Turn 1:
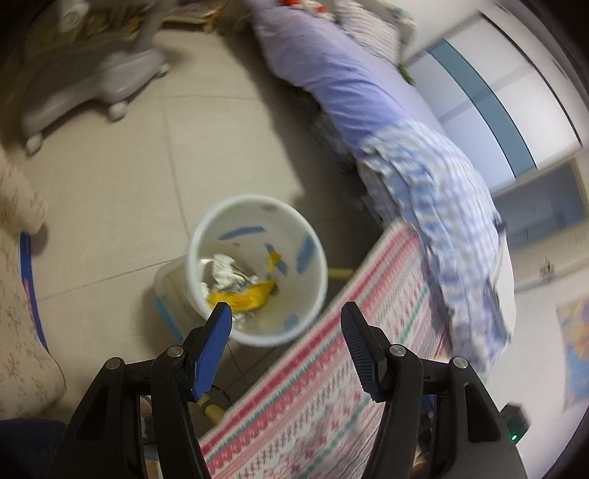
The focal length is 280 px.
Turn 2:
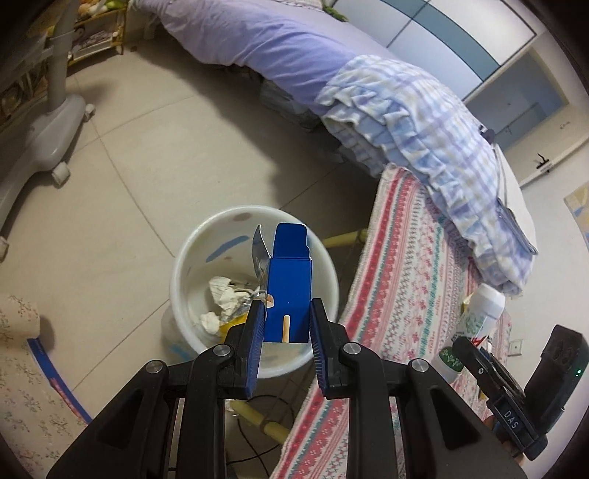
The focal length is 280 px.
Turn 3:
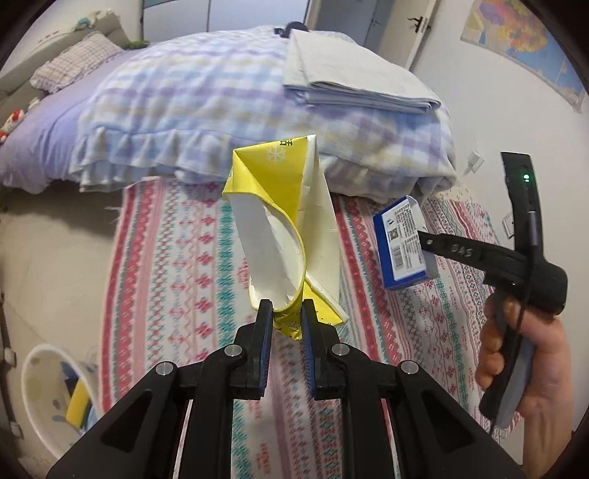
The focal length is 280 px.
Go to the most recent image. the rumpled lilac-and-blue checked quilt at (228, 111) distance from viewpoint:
27 centimetres
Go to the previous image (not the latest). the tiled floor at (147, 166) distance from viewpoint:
54 centimetres
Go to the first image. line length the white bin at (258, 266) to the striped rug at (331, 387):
26 centimetres
